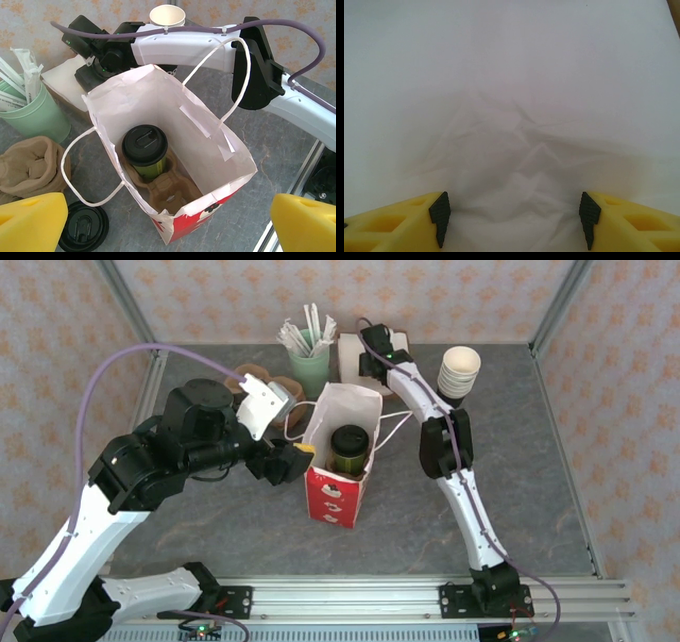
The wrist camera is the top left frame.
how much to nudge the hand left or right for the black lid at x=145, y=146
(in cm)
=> Left 4.2 centimetres
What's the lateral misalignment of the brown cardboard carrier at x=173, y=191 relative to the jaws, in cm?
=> Right 1.2 centimetres
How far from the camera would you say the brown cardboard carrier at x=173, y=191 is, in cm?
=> 44.9 centimetres
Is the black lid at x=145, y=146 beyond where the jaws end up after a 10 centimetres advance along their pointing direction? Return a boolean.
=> True
